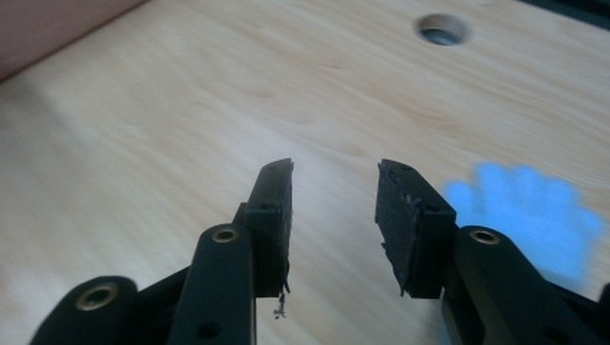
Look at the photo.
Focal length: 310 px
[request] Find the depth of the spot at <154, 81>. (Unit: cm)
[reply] 27.6 centimetres
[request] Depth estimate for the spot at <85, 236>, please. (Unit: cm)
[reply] 20.3 centimetres
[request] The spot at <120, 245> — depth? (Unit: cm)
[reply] 19.9 centimetres
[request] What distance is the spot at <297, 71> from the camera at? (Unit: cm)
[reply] 27.4 centimetres
